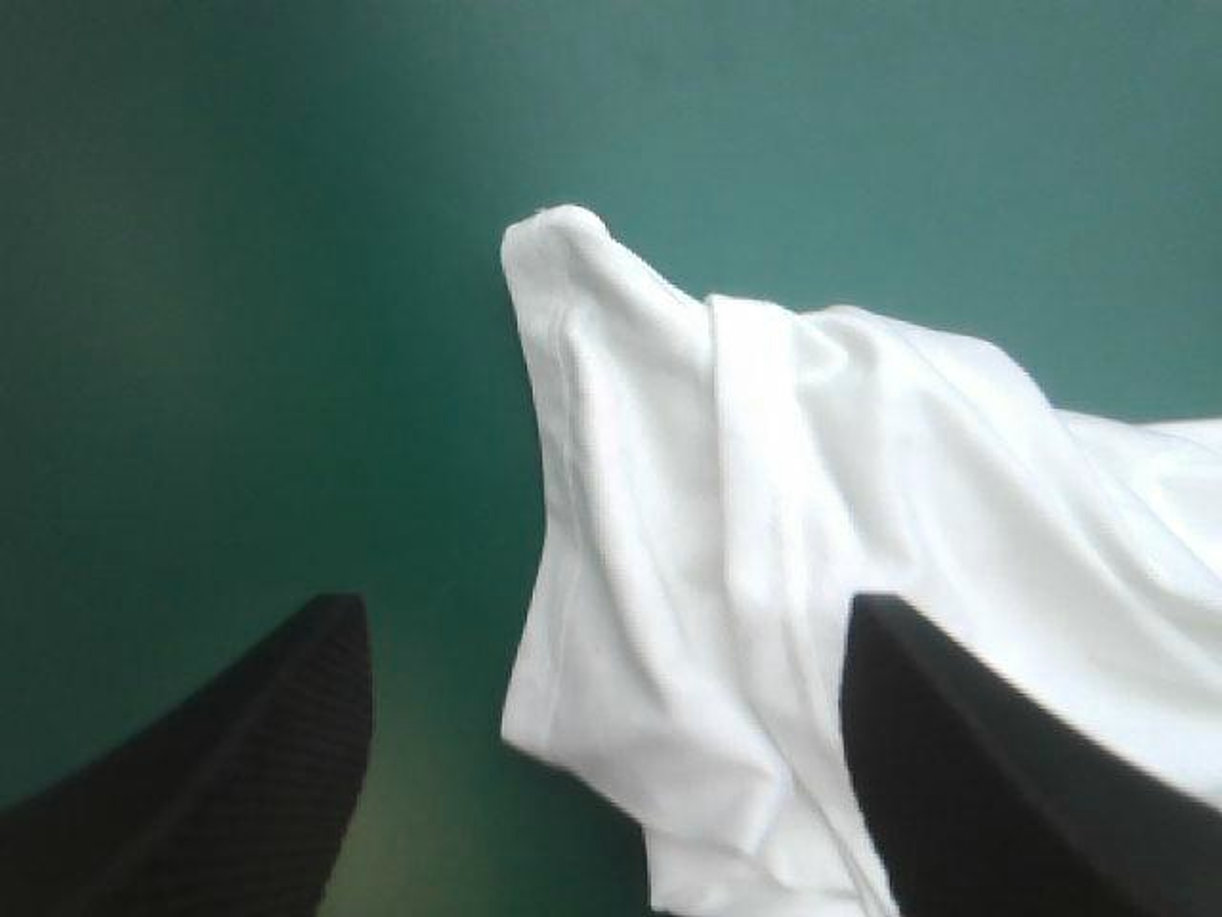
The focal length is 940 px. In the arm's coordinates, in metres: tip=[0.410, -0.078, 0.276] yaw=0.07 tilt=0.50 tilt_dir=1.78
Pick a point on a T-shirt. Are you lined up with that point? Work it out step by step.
T-shirt: at (764, 495)
Where the gripper would land: (653, 586)
Gap right in the image ≈ 0.035 m
Gap up in the image ≈ 0.026 m
Image right, in the arm's axes = (cos(yaw), sin(yaw)) = (cos(0.07), sin(0.07)) = (0.998, 0.070)
Image up, in the arm's axes = (-sin(yaw), cos(yaw)) = (-0.070, 0.998)
Move = gap right × image right + gap up × image up = 0.035 × (0.998, 0.070) + 0.026 × (-0.070, 0.998) = (0.033, 0.028) m
New position = tip + move = (0.410, -0.078) + (0.033, 0.028) = (0.443, -0.050) m
Length of the move = √(0.033² + 0.028²) = 0.043 m
Lined up (within 0.02 m)? 0.043 ≥ 0.02, so no
